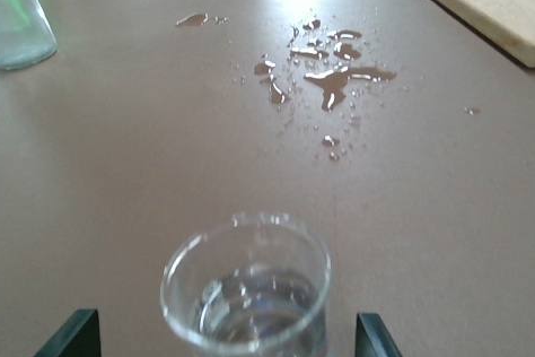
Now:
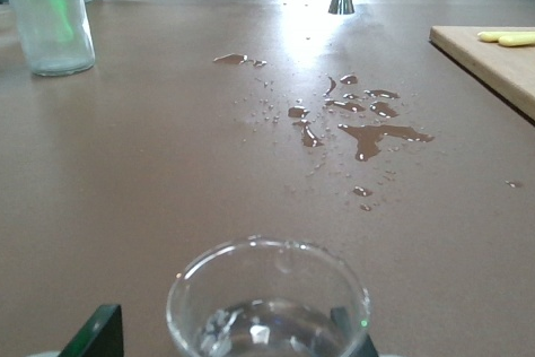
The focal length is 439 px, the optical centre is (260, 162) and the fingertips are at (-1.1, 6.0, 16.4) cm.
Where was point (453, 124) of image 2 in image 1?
[414, 57]
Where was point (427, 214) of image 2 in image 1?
[391, 154]
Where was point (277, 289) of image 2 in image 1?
[257, 257]
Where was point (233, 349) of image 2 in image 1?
[228, 311]
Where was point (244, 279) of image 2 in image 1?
[227, 254]
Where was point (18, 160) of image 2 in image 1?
[1, 165]
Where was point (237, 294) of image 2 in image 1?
[222, 268]
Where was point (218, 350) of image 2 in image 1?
[213, 318]
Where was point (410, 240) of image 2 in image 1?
[376, 183]
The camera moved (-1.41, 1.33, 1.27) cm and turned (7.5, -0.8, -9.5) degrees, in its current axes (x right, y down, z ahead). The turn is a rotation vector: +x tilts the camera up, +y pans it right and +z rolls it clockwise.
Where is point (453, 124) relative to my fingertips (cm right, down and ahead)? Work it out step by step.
Match in image 1: (414, 57)
Lens distortion: small
With the camera's turn undone = (414, 57) rotated by (-7.5, 0.8, 9.5) degrees = (428, 142)
Parallax in x = 428 − 453 = -25 px
Pixels from centre = 428 − 260 = 168 px
Depth = (focal length × move right − pixels from centre × move ahead) / parallax = (439 × (-1.41) − 168 × 1.27) / (-25) = (-618.99 − 213.36) / (-25) = -832.35 / (-25) = 33.3 cm
Right of the camera = (x − centre x) × depth / focal length = (453 − 260) × 33.3 / 439 = 14.6 cm
Down from the camera = (y − centre y) × depth / focal length = (124 − 162) × 33.3 / 439 = -2.9 cm
From the fingertips = (right, down, depth) − fingertips = (14.6, -2.9, 33.3) − (-1.1, 6.0, 16.4) = (15.7, -8.9, 16.9) cm
Between the fingers? no
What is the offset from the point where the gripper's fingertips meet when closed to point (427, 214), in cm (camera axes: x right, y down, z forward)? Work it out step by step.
Match in image 1: (391, 154)
Lens distortion: small
With the camera's turn undone = (391, 154) rotated by (-7.5, 0.8, 9.5) degrees = (394, 234)
Parallax in x = 394 − 427 = -33 px
Pixels from centre = 394 − 260 = 134 px
Depth = (focal length × move right − pixels from centre × move ahead) / parallax = (439 × (-1.41) − 134 × 1.27) / (-33) = (-618.99 − 170.18) / (-33) = -789.17 / (-33) = 23.9 cm
Right of the camera = (x − centre x) × depth / focal length = (427 − 260) × 23.9 / 439 = 9.1 cm
Down from the camera = (y − centre y) × depth / focal length = (214 − 162) × 23.9 / 439 = 2.8 cm
From the fingertips = (right, down, depth) − fingertips = (9.1, 2.8, 23.9) − (-1.1, 6.0, 16.4) = (10.2, -3.2, 7.5) cm
Between the fingers? no
